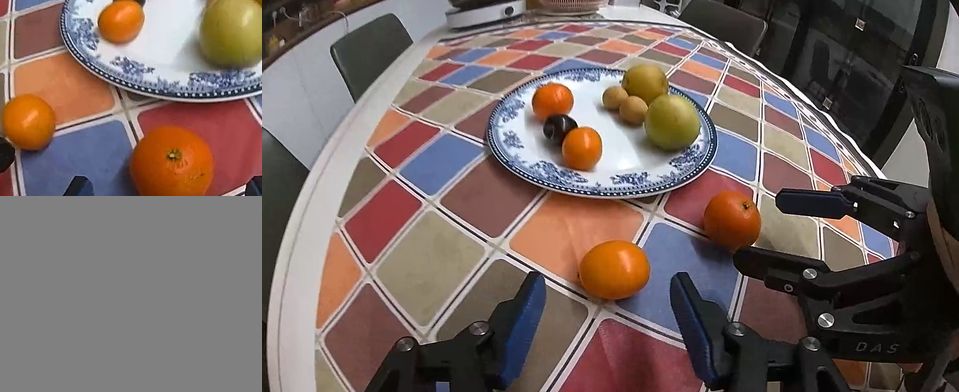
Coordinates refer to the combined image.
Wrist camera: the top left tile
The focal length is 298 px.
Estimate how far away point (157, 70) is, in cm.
19.3
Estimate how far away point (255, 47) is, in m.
0.178
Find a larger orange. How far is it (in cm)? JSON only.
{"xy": [171, 167], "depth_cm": 12.8}
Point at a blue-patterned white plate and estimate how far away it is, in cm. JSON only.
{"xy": [165, 63], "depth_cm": 20.3}
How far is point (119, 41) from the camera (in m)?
0.211
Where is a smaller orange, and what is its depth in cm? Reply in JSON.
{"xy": [28, 121], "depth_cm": 15.1}
